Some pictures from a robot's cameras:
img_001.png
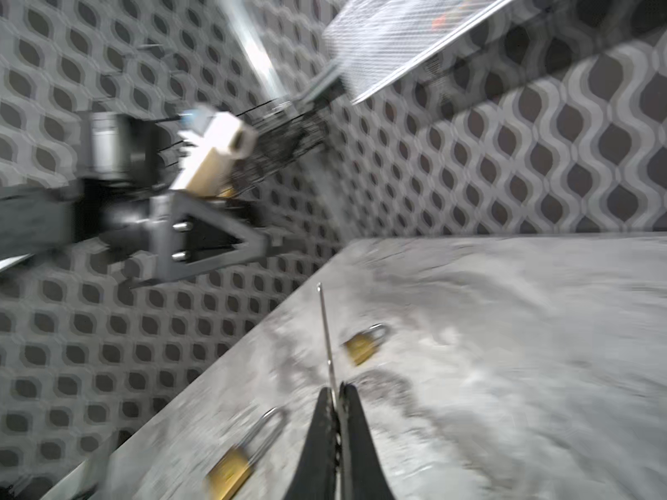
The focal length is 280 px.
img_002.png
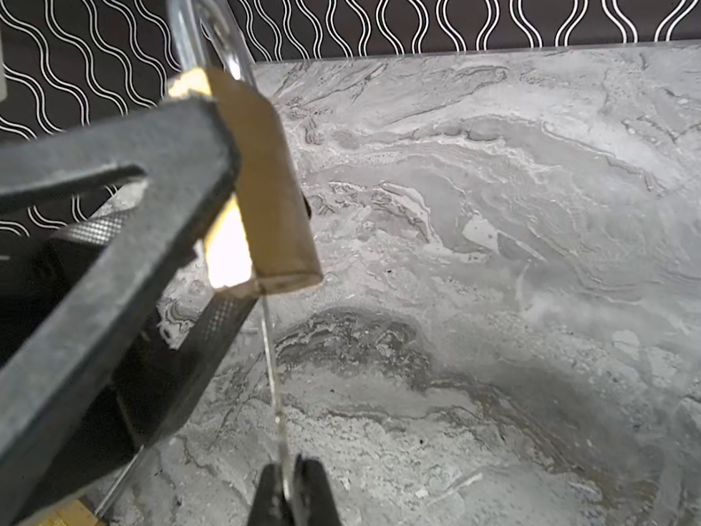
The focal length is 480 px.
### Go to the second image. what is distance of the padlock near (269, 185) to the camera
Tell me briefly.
Estimated at 9.2 centimeters.

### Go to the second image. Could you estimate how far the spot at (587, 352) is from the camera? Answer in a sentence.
Its depth is about 27.9 centimeters.

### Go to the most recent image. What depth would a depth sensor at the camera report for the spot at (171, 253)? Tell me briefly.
Looks like 7.7 centimeters.

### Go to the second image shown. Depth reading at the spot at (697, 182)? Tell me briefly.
Somewhere near 32.4 centimeters.

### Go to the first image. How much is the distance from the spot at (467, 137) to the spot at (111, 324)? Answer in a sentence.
I'd say 79.6 centimeters.

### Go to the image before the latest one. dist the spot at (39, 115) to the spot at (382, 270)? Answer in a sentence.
They're about 72.4 centimeters apart.

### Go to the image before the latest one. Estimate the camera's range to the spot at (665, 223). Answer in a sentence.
It's roughly 35.9 centimeters from the lens.

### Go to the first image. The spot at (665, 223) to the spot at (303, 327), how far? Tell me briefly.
approx 57.6 centimeters

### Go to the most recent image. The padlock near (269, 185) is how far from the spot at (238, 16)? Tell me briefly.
Around 73.3 centimeters.

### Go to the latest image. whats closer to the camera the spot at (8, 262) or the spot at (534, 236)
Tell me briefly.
the spot at (8, 262)

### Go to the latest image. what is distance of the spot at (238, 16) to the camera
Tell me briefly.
Approximately 71.4 centimeters.

